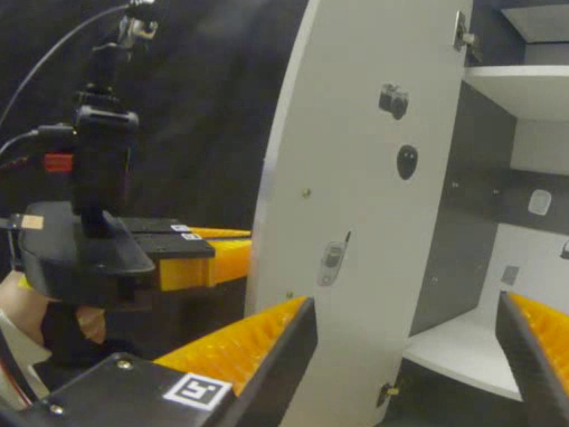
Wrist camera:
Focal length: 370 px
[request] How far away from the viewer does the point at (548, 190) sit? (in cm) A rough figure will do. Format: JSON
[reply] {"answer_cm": 52}
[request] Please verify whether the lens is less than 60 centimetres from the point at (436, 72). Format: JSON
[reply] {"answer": true}
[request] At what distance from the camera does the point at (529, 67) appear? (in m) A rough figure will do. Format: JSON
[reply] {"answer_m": 0.29}
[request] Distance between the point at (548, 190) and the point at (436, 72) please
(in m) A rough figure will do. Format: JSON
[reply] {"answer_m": 0.39}
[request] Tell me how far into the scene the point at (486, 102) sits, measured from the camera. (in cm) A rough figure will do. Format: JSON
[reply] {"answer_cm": 47}
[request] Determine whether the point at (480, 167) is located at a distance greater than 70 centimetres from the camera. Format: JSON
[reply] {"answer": false}
